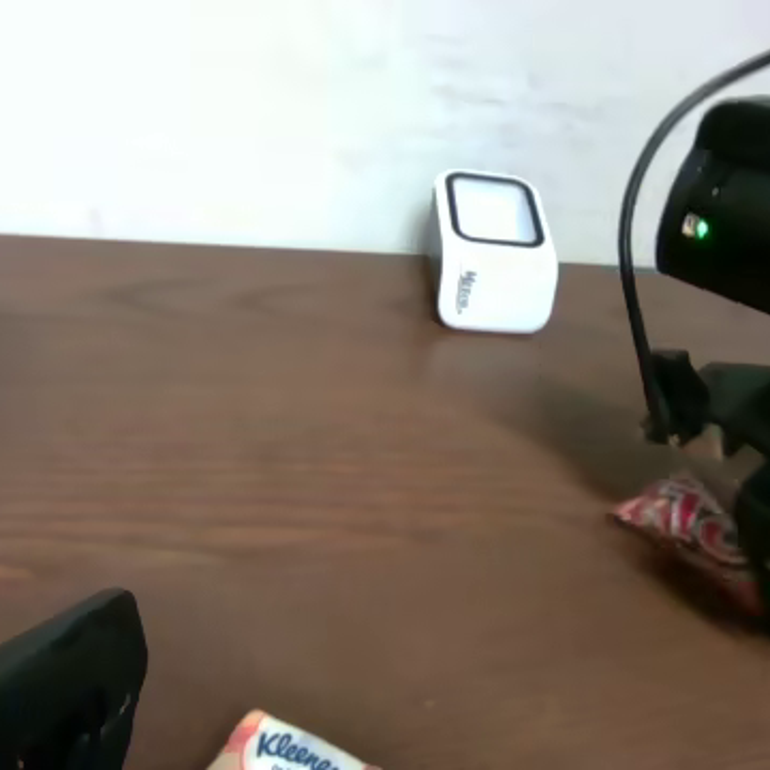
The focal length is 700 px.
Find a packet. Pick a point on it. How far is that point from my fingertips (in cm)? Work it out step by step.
Where the fingertips would meet: pixel (462, 632), depth: about 9.5 cm
Packet: pixel (672, 520), depth: about 36.0 cm
Ahead = object depth - fingertip depth = 36.0 - 9.5 = 26.5 cm
Right of the fingertips: about 10.6 cm
Down from the fingertips: about 3.6 cm
Straight-line distance = sqrt(ahead^2 + right^2 + down^2) = sqrt(26.5^2 + 10.6^2 + 3.6^2) = 28.8 cm
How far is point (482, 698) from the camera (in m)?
0.273
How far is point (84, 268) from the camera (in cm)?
50.2
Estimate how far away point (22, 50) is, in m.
0.466
